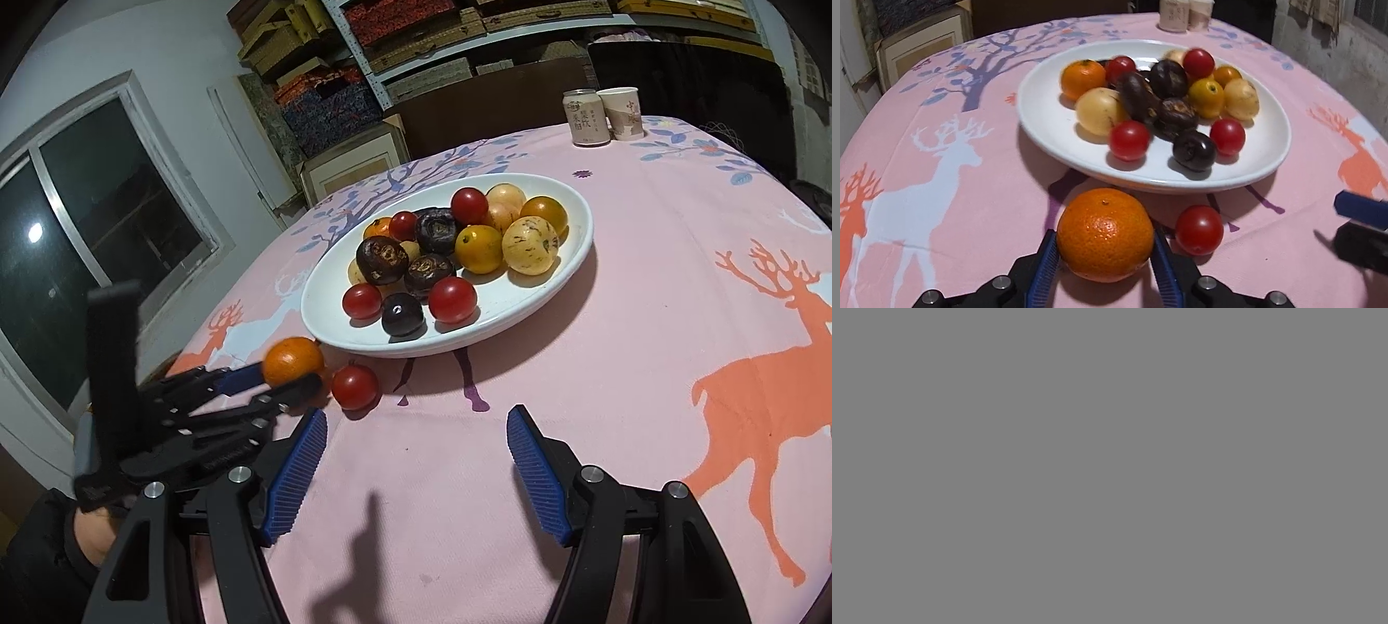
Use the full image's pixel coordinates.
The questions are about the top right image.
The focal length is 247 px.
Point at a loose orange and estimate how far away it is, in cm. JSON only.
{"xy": [1105, 232], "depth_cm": 9.9}
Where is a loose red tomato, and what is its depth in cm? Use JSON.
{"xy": [1199, 231], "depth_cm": 12.6}
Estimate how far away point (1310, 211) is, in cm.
15.1
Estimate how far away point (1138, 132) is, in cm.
16.3
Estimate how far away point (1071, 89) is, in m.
0.217
